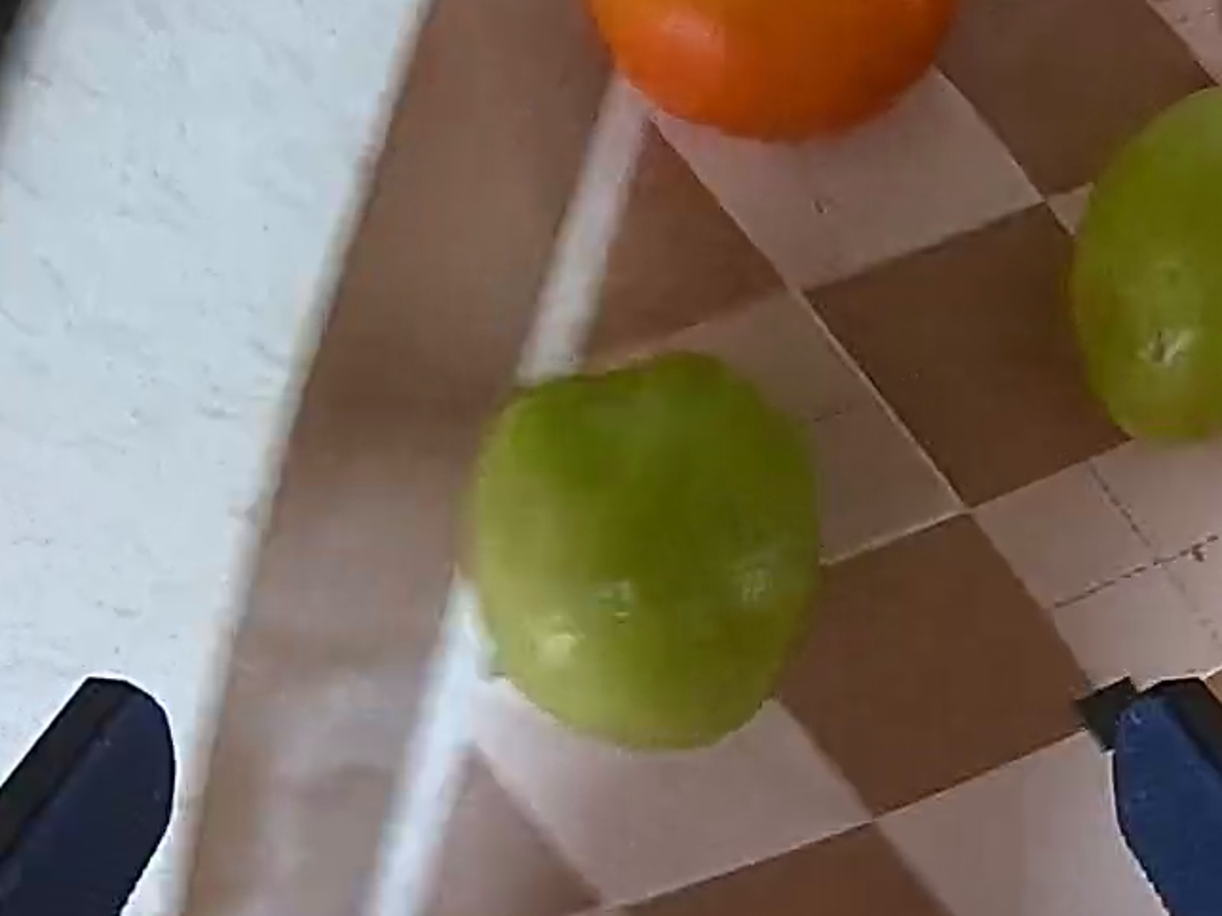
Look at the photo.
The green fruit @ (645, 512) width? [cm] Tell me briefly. roughly 5.1 centimeters
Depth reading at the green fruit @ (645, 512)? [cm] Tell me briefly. Somewhere near 15.6 centimeters.
